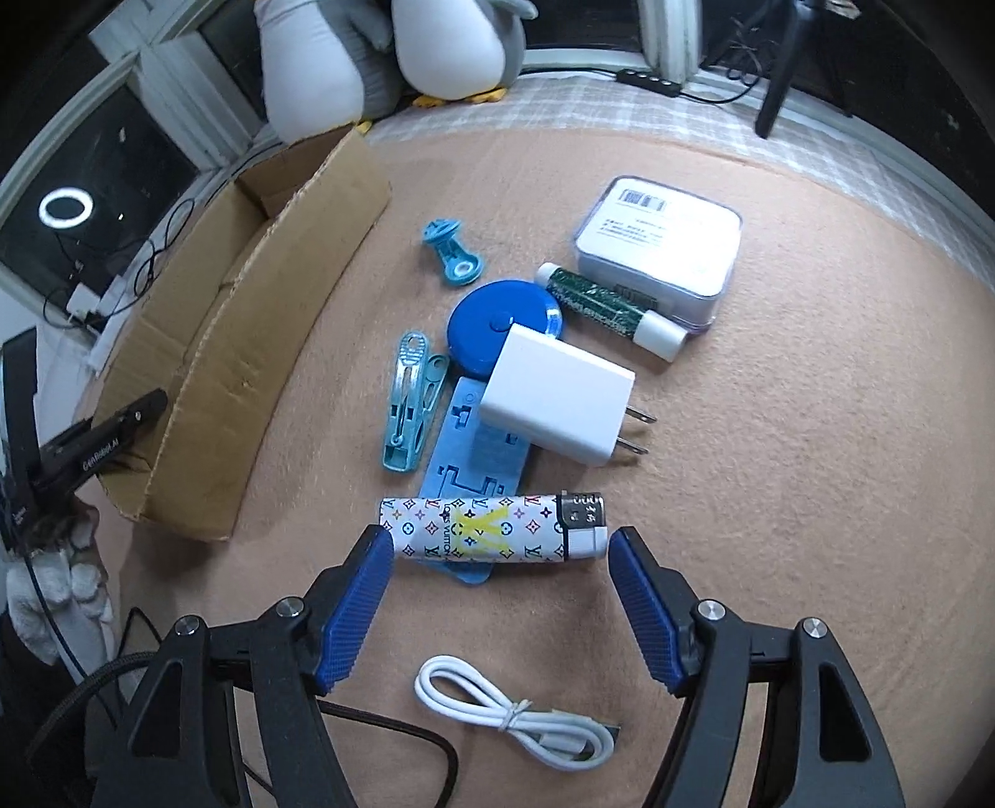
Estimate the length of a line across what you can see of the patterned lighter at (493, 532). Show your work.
Physical span: about 2.2 cm
Edge pixels: (492, 498), (494, 561)
Apparent span = sqrt((494 - 492)^2 + (561 - 498)^2) = 63 px
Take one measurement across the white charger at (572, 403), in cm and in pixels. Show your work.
Physical span: about 3.5 cm
Edge pixels: (553, 451), (593, 354)
Apparent span = sqrt((593 - 553)^2 + (451 - 354)^2) = 105 px
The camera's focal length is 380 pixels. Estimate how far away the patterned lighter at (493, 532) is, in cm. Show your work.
Distance from the camera = focal length * physical span / apparent span = 380 * 2.2 / 63 = 13.3 cm
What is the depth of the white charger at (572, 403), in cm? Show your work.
Distance from the camera = focal length * physical span / apparent span = 380 * 3.5 / 105 = 12.7 cm
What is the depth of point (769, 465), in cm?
12.4
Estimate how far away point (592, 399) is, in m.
0.12
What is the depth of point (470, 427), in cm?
14.9
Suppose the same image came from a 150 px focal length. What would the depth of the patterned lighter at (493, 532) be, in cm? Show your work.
Distance from the camera = focal length * physical span / apparent span = 150 * 2.2 / 63 = 5.2 cm
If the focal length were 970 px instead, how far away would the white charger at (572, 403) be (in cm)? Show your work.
Distance from the camera = focal length * physical span / apparent span = 970 * 3.5 / 105 = 32.3 cm
